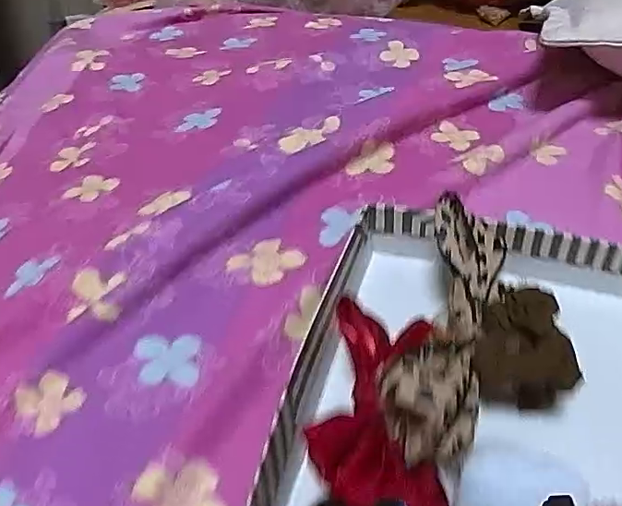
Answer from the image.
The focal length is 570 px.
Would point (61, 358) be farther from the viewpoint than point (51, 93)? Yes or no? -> no
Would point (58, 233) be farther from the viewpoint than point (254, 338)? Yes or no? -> yes
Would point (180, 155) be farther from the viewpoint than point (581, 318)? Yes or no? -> yes
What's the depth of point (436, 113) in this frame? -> About 17.2 inches.
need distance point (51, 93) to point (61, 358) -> It's about 15.0 inches.
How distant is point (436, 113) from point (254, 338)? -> roughly 9.6 inches
